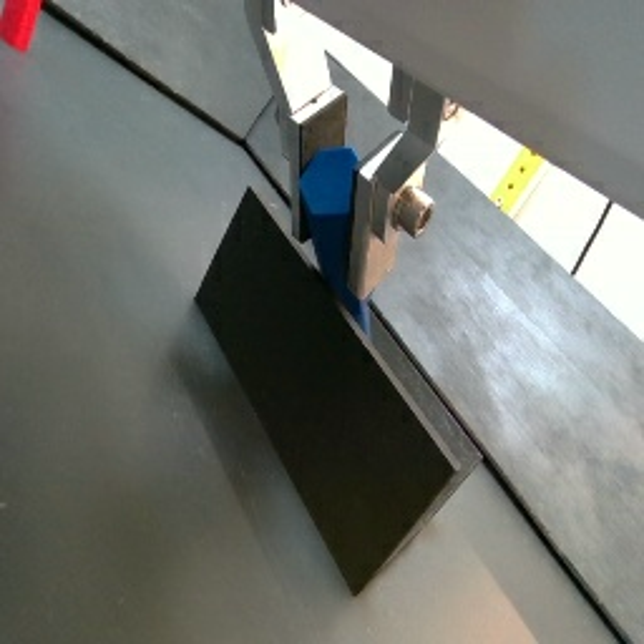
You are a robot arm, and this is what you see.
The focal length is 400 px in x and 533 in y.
For the log: distance between the surface at [358, 142] and the surface at [527, 323]? (in mm) Answer in JSON.
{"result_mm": 261}

I want to know how far the surface at [313, 310] is from the camera. (in mm) Answer in JSON.
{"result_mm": 148}

Depth reading at the surface at [527, 323]? (in mm) Answer in JSON.
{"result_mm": 382}

Please tell me the depth of the surface at [358, 142] as seen from the camera. (in mm) Answer in JSON.
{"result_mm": 504}

In this image, which is closer: the surface at [147, 355] or the surface at [572, 74]? Answer in JSON.
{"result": "surface at [572, 74]"}

Give me the depth of the surface at [348, 509]. (in mm) Answer in JSON.
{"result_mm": 135}

What depth would a depth sensor at the camera report for the surface at [466, 607]? (in mm) Answer in JSON.
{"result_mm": 172}

